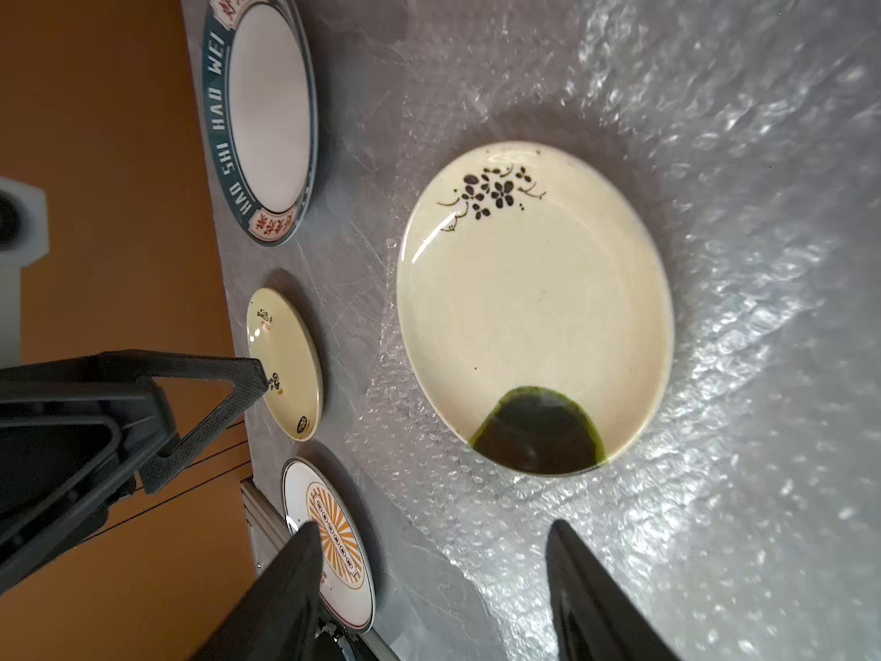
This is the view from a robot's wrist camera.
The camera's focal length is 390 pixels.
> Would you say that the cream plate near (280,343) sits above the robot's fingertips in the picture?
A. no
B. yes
B.
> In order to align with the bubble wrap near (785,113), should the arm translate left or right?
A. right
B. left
A.
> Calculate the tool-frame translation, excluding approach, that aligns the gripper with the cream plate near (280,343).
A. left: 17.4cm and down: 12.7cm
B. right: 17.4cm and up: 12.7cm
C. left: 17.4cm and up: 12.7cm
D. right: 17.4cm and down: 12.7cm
A.
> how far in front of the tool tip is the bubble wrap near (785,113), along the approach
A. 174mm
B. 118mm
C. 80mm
C.
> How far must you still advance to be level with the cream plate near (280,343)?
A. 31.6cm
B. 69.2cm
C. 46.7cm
A.
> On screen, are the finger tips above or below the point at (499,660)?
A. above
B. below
A.
